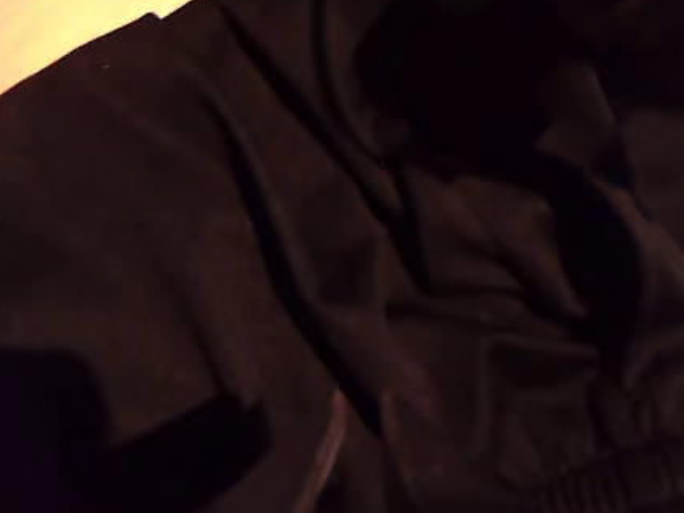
1. What's the as-the-crow-flies distance from the spot at (572, 369) to the spot at (446, 271) in centimetres? Roughly is fine.
about 5 cm
2. How far back from the lens is the spot at (250, 391) in centimetres? Roughly is fine.
about 21 cm
3. Work out how far the spot at (146, 42) is from the spot at (385, 270). In centimetres, please. Roughly is fine.
about 10 cm
4. How much distance separates the camera from the spot at (146, 42) in centimetres? Roughly is fine.
about 22 cm
